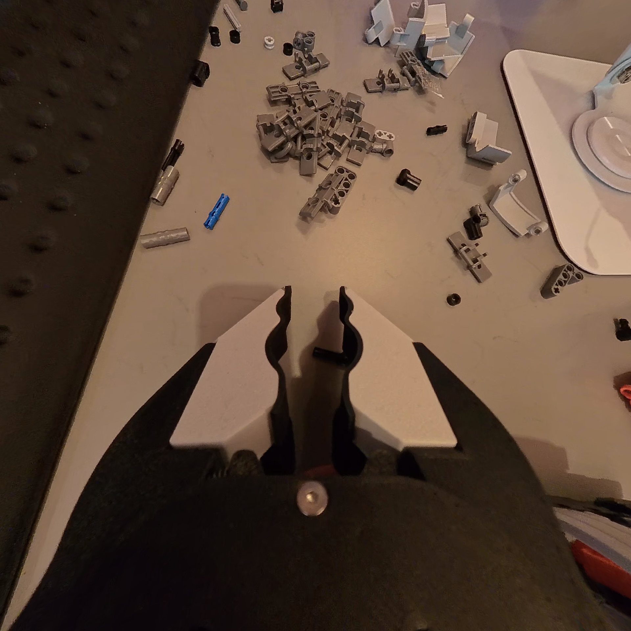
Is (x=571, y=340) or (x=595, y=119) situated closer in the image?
(x=571, y=340)

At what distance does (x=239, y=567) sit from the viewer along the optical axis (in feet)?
0.135

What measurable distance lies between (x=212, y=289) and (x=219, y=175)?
76 mm

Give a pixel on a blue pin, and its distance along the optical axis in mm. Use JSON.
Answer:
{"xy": [216, 211], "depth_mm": 157}

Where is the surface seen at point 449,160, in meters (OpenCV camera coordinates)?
(0.103, -0.120, 0.204)

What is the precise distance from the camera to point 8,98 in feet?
0.442

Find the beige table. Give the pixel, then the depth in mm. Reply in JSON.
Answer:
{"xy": [341, 245], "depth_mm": 171}

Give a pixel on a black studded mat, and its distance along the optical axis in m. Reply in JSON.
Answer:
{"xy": [68, 136], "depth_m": 0.135}

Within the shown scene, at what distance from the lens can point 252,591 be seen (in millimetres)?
39

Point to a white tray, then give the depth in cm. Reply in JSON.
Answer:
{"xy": [546, 143], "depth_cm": 22.2}

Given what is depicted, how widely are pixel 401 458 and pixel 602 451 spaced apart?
0.630 feet

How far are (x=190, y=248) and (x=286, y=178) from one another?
7.8 centimetres

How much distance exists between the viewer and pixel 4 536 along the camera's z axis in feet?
0.327

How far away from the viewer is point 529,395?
165 mm

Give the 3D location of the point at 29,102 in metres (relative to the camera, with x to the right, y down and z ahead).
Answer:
(-0.147, -0.110, 0.136)

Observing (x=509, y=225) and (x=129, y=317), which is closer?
(x=129, y=317)

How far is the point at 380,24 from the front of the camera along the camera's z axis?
21.2 centimetres

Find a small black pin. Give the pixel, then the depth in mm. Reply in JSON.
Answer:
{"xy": [327, 353], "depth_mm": 147}

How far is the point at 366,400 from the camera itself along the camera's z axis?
0.240 feet

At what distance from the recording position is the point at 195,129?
6.83 inches

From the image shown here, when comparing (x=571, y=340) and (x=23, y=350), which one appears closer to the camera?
(x=23, y=350)

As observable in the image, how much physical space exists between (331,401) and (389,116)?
0.708 ft
